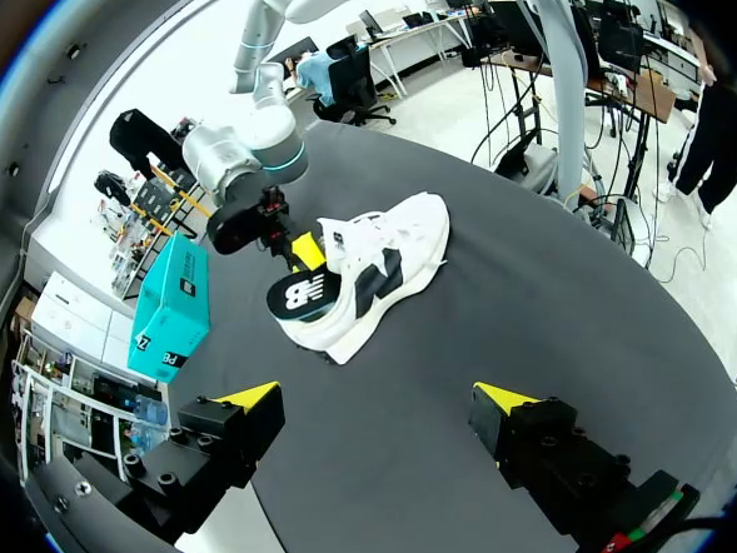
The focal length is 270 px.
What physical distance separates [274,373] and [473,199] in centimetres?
44.5

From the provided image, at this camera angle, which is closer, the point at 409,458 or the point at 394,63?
the point at 409,458

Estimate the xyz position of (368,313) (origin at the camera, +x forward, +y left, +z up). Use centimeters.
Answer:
(35.9, 0.0, -5.0)

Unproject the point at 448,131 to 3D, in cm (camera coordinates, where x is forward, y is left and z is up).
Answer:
(184.6, -63.5, 118.1)

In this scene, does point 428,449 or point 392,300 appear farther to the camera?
point 392,300

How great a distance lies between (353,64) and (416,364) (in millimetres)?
2371

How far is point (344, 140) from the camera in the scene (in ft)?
2.448

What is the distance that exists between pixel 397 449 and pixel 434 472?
0.055m

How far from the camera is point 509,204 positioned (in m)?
0.360

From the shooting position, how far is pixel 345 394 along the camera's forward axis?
33.5 centimetres

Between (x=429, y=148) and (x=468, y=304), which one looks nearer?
(x=468, y=304)

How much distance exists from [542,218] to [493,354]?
0.707ft

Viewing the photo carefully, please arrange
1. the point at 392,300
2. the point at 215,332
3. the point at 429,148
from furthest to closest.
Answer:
the point at 215,332, the point at 429,148, the point at 392,300

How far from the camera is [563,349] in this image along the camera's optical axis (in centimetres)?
23.1

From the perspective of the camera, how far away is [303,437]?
328 millimetres

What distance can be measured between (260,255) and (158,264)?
523mm

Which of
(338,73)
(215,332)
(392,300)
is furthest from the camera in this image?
(338,73)

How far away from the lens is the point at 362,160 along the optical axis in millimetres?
624

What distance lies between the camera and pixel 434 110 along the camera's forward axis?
2.124 m

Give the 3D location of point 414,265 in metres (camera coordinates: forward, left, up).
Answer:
(0.343, -0.060, 0.014)

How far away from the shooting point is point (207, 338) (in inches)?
22.78

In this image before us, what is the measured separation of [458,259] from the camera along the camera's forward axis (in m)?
0.358

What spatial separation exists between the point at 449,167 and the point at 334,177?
1.002 ft
